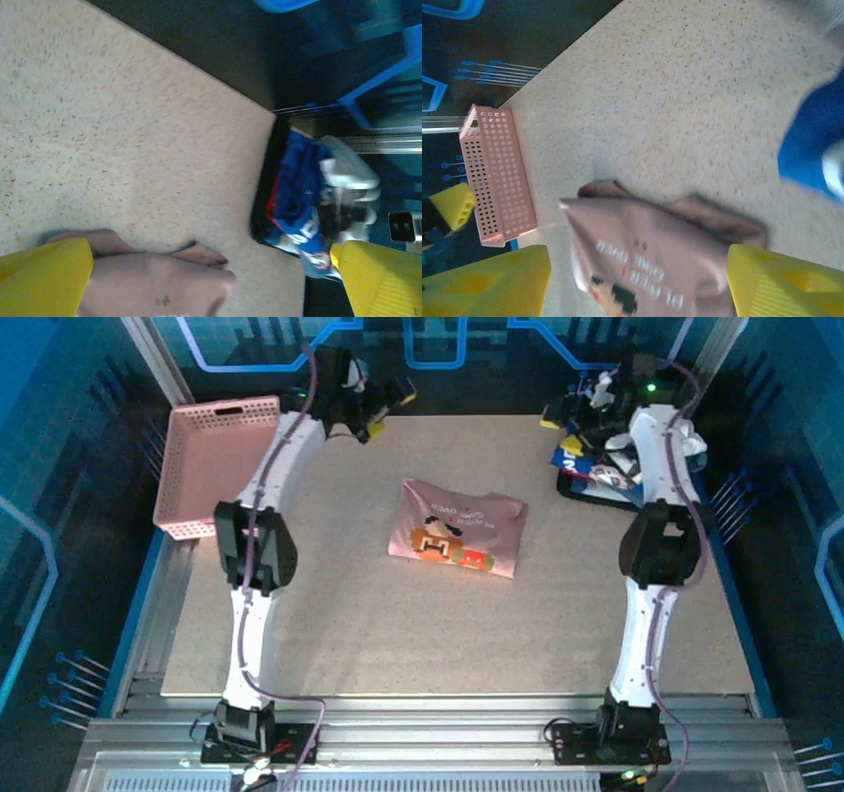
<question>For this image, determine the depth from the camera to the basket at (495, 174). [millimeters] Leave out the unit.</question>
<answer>587</answer>
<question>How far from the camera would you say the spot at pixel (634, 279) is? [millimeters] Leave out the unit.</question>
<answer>323</answer>
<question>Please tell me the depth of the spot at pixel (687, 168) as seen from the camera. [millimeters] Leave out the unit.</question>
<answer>287</answer>
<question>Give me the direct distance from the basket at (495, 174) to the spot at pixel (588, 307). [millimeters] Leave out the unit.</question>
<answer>352</answer>
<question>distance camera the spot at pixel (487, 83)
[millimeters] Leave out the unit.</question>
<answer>540</answer>
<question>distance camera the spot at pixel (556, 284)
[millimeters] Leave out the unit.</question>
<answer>595</answer>
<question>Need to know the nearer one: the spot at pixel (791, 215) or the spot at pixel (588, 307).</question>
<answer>spot at pixel (791, 215)</answer>
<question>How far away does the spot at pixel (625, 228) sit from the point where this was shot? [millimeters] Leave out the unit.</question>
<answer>334</answer>
